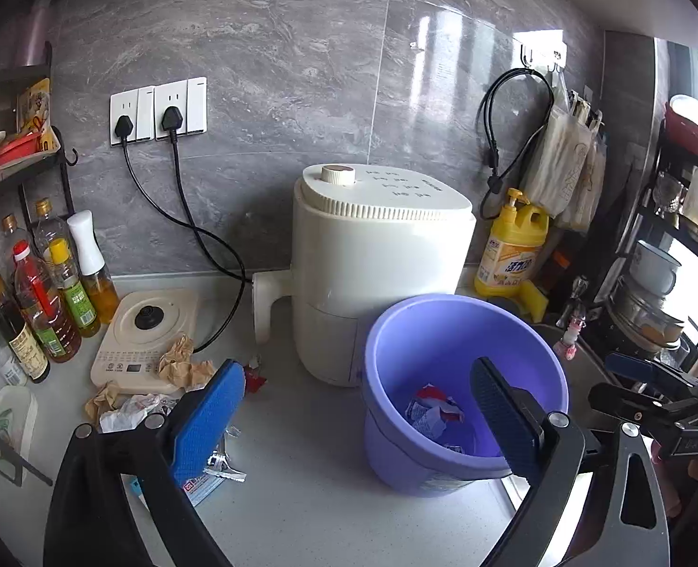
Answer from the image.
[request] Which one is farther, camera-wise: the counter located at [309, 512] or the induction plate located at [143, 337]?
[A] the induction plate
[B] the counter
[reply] [A] the induction plate
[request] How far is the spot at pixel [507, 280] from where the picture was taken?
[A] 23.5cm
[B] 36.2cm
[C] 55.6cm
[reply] [C] 55.6cm
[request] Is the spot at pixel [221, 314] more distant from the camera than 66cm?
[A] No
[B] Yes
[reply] [A] No
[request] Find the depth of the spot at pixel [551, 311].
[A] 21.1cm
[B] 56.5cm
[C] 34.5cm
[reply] [B] 56.5cm
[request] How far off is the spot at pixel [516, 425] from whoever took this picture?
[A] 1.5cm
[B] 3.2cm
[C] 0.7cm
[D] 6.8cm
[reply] [D] 6.8cm
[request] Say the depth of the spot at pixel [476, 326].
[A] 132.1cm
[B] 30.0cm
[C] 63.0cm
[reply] [B] 30.0cm
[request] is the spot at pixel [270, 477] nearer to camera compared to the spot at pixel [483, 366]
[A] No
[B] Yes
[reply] [A] No
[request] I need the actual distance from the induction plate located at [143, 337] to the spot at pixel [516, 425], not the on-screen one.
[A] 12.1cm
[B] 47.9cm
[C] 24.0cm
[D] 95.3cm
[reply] [B] 47.9cm
